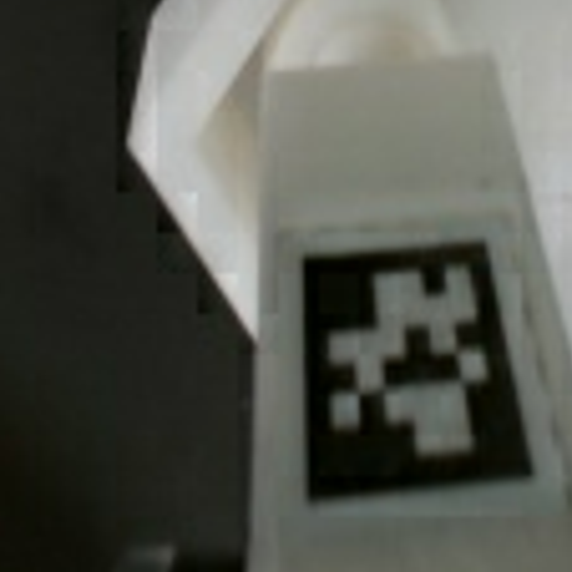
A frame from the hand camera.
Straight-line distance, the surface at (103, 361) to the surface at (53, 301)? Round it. around 1 centimeter
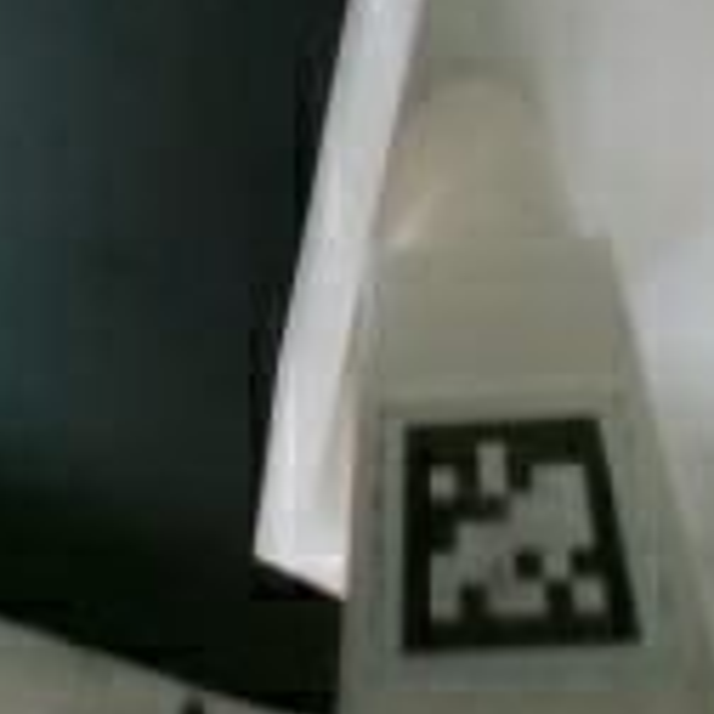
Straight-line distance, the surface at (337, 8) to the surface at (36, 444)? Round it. around 7 centimeters
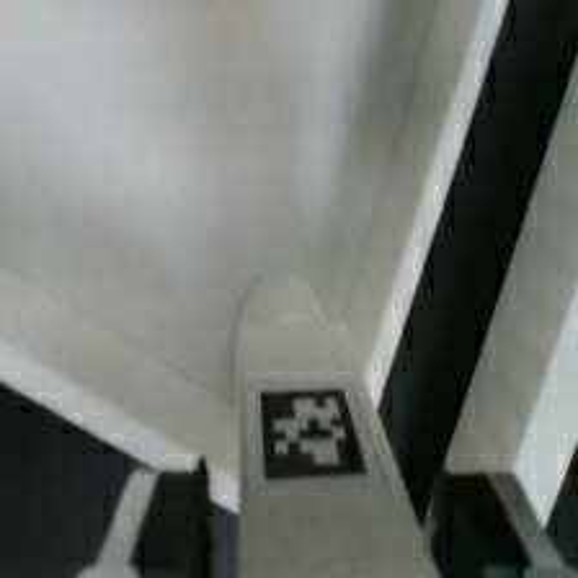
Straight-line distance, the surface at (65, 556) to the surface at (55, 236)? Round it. around 7 centimeters
